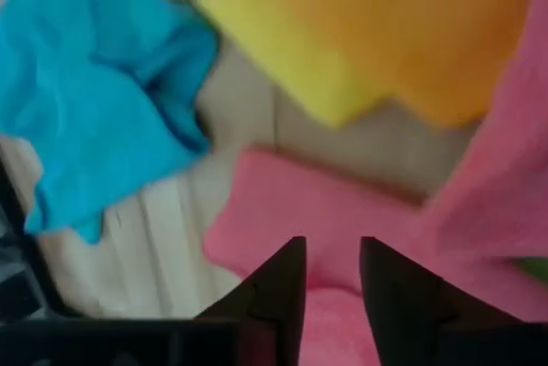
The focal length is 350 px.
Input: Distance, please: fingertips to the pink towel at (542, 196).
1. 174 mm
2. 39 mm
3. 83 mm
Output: 3
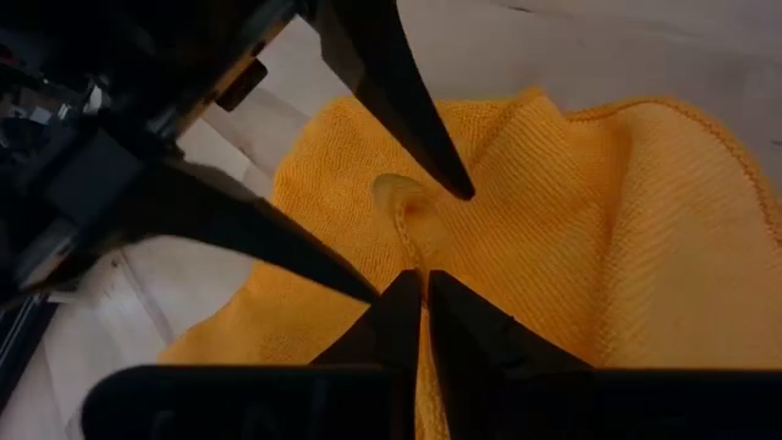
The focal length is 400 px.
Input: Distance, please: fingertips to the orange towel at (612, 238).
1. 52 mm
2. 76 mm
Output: 1
